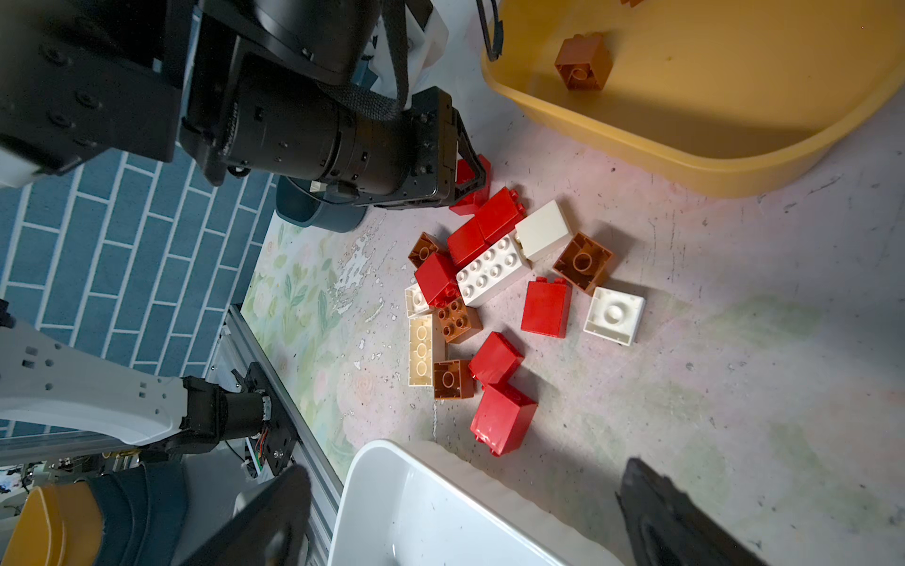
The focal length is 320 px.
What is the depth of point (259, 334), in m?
0.592
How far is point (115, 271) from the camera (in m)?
0.558
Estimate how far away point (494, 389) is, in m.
0.246
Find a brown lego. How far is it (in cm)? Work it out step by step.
Pixel: (583, 61)
Opposite edges: (555, 66), (612, 59)
Apparent size = √((612 − 555)² + (66 − 59)²) = 57 px
Physical size ≈ 4.4 cm
Distance from the camera = focal length × physical size / apparent size = 320 × 4.4 / 57 = 24.7 cm
